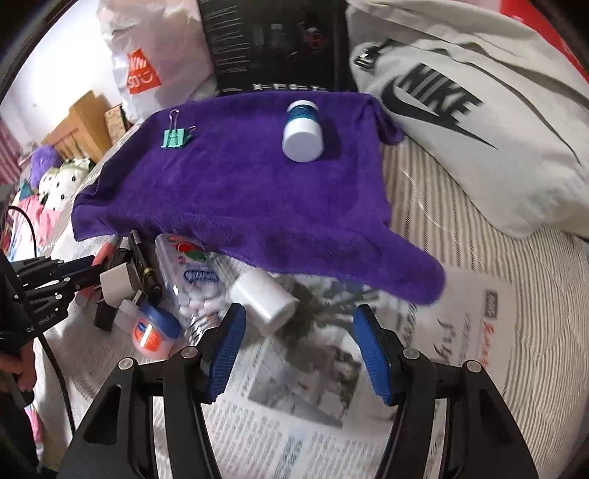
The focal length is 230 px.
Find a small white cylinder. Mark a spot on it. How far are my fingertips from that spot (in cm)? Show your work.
Where the fingertips would meet: at (301, 313), depth ~ 12.9 cm
Small white cylinder: at (267, 298), depth ~ 11.9 cm
Forward = object depth - fingertip depth = 11.9 - 12.9 = -1.0 cm
Right of the fingertips ~ -1.8 cm
Down from the fingertips ~ -1.1 cm
Distance = sqrt(forward**2 + right**2 + down**2) = sqrt((-1.0)**2 + (-1.8)**2 + (-1.1)**2) = 2.3 cm
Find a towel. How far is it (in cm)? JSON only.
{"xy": [239, 177], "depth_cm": 19.9}
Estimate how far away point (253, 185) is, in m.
0.191
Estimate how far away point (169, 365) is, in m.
0.064
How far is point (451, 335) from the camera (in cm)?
11.6
